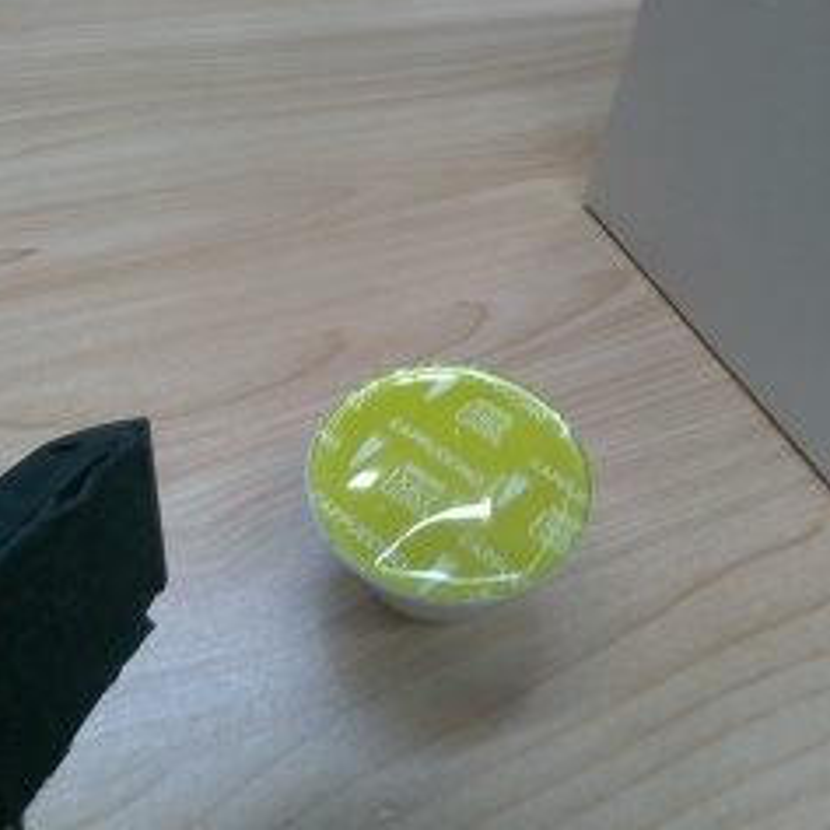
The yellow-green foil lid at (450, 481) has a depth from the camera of 5 in.
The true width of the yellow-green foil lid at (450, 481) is 2 in.
